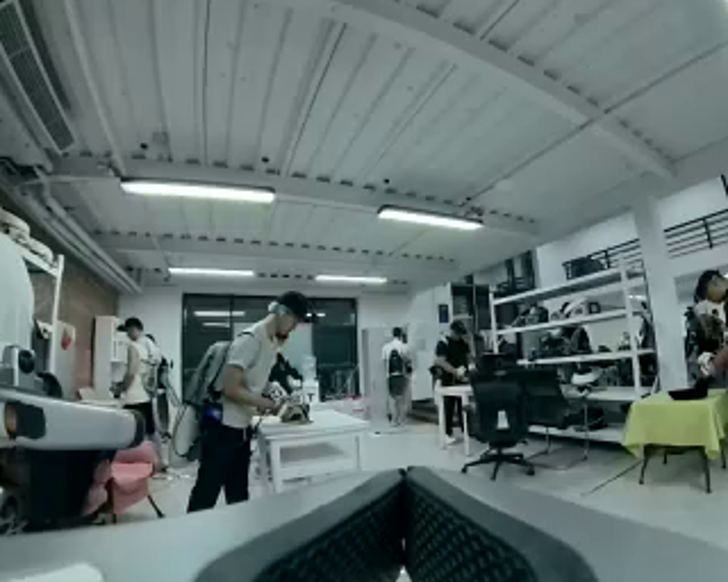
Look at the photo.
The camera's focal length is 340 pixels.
the spot at column 708, row 123 camera depth: 2.0 meters.
the spot at column 567, row 94 vs the spot at column 519, row 394 nearer: The spot at column 567, row 94.
direct distance the spot at column 708, row 123–the spot at column 340, row 319: 5.5 meters.
distance from camera to the spot at column 176, row 48: 1.7 meters.
excess range of the spot at column 139, row 233 relative to the spot at column 538, row 130: 1.8 meters.
the spot at column 340, row 319 distance from lens: 5.8 meters.
